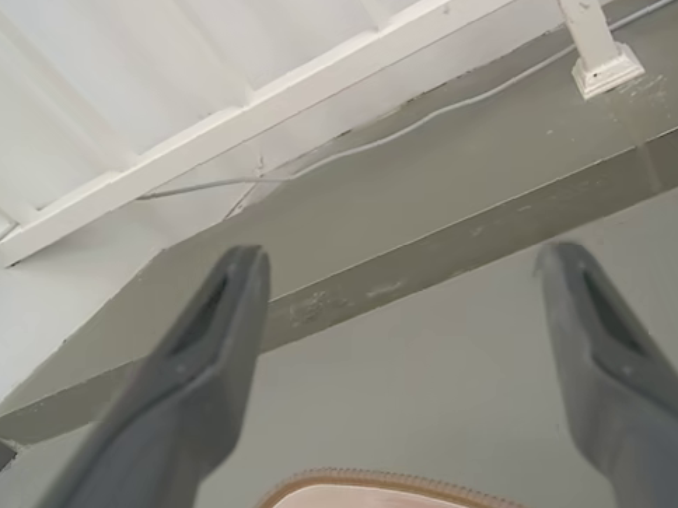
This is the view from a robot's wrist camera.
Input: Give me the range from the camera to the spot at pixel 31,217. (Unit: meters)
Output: 0.978m
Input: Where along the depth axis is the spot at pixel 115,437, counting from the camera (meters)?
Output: 0.076m
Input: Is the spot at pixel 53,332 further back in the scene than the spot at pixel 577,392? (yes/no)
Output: Yes
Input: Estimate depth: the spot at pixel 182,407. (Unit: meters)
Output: 0.081m
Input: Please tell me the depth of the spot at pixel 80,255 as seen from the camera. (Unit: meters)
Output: 1.067m
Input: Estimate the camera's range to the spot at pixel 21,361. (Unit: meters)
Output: 1.066m
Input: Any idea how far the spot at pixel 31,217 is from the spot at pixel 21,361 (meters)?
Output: 0.235m
